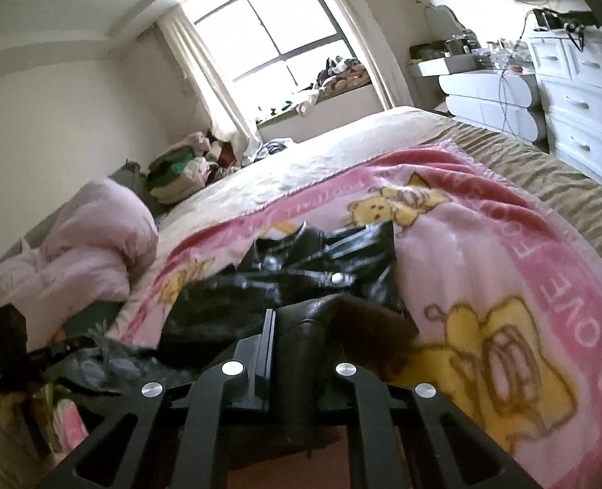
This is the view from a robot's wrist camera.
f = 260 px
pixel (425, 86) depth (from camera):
7 ft
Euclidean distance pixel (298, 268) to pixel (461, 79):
7 ft
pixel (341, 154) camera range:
3 ft
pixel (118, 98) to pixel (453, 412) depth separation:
7 ft
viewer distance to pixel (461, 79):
4 ft
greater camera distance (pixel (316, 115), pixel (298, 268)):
pixel (316, 115)
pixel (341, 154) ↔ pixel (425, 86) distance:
7 ft
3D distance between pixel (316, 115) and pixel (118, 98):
8 ft
